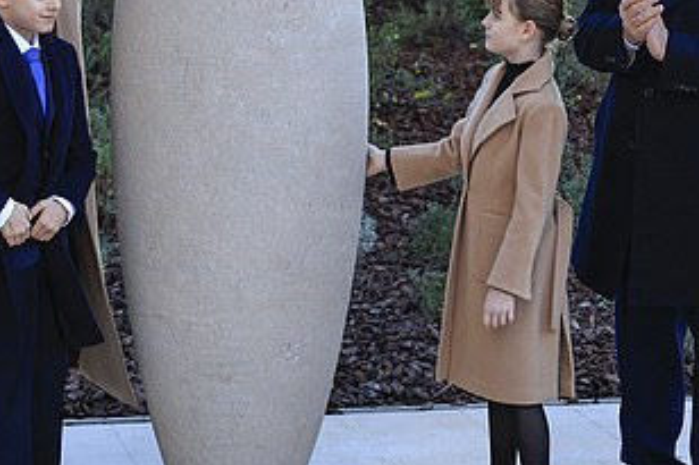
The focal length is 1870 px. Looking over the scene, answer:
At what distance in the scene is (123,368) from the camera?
4913mm

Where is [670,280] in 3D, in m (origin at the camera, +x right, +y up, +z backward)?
(0.81, -0.12, -4.76)

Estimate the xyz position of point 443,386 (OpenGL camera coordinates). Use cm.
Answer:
(32, -53, -645)

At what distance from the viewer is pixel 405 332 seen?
6879mm

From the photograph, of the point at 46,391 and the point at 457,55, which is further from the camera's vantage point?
the point at 457,55

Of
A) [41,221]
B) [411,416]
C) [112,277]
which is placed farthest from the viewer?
[112,277]

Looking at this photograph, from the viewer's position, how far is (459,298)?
4.87 metres

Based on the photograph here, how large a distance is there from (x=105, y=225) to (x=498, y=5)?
3.33 meters

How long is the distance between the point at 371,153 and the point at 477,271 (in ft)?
1.49

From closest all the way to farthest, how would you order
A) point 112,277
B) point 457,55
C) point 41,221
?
point 41,221
point 112,277
point 457,55

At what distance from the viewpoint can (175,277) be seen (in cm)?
479

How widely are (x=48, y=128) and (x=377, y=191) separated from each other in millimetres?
4065

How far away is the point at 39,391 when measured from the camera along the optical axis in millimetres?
4646

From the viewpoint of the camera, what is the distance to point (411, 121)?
9202 millimetres

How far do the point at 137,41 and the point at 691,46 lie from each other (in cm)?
138

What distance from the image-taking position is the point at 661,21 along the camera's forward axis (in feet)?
15.2

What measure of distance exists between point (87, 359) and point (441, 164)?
107 centimetres

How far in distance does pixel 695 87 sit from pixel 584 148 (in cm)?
427

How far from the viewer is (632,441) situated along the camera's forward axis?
506 centimetres

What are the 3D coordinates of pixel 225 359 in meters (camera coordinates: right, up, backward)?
(-0.32, -0.33, -4.84)

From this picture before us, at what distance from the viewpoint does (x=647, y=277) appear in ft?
15.7

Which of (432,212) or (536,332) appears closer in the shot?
(536,332)

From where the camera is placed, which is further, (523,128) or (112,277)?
(112,277)
